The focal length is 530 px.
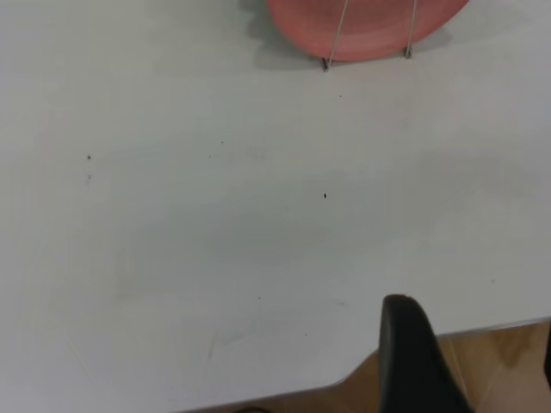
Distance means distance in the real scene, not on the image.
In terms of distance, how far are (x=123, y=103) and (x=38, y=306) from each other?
0.195m

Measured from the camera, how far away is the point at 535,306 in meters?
0.119

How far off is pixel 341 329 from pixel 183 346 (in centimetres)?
11.8

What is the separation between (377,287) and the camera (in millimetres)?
408

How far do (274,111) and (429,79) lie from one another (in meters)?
0.148

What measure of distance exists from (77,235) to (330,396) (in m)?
0.238

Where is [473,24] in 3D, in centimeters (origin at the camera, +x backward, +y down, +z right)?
(-51.9, -18.4, 18.6)

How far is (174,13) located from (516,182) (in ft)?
1.189

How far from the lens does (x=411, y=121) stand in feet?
1.555

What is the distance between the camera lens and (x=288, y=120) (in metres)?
0.477

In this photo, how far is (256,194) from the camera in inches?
17.55

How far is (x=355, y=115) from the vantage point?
0.478 m

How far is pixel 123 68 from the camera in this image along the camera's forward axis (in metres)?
0.506

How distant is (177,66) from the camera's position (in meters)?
0.506

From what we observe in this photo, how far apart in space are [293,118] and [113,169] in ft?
0.540

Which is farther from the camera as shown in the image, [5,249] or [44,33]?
[44,33]

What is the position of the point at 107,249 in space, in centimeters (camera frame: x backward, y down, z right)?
(-42.8, 2.9, -14.1)

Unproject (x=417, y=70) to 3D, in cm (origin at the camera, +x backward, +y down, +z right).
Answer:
(-49.9, -13.5, 12.8)

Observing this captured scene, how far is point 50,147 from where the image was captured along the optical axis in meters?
0.471

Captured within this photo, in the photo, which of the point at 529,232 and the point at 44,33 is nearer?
the point at 529,232
